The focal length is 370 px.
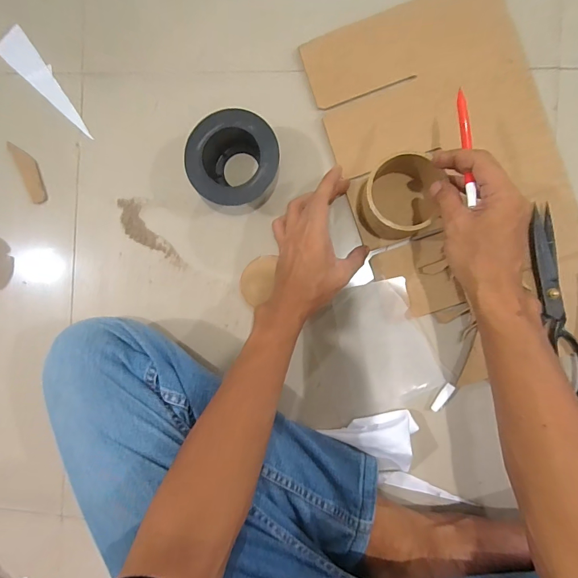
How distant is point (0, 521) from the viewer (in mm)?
513

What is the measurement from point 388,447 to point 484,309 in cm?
20.3

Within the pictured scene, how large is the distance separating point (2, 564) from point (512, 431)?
26.53 inches

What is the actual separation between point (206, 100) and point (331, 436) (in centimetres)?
45.2

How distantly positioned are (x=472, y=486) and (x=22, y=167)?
2.353ft

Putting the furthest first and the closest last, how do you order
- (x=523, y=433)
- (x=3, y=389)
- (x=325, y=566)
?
(x=3, y=389), (x=325, y=566), (x=523, y=433)

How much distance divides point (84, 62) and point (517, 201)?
1.843ft

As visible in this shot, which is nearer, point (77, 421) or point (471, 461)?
point (77, 421)

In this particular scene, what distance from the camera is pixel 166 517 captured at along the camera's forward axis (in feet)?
0.974

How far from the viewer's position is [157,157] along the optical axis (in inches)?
19.06

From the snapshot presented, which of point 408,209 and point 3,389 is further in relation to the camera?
point 3,389

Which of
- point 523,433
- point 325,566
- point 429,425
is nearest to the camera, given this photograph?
point 523,433

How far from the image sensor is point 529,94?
1.375 ft

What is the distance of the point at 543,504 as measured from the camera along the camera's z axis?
0.918ft

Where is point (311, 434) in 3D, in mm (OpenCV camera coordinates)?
(27, 174, 439)

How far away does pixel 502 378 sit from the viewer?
309 millimetres

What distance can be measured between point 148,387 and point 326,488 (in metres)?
0.226

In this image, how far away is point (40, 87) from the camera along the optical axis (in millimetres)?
499

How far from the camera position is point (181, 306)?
1.580ft

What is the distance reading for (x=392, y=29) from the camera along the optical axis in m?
0.453

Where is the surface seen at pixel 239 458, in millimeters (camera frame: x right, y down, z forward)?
(-44, 151, 326)

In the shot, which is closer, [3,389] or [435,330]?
[435,330]

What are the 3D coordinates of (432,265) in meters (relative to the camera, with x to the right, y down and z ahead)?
(0.170, -0.027, 0.437)
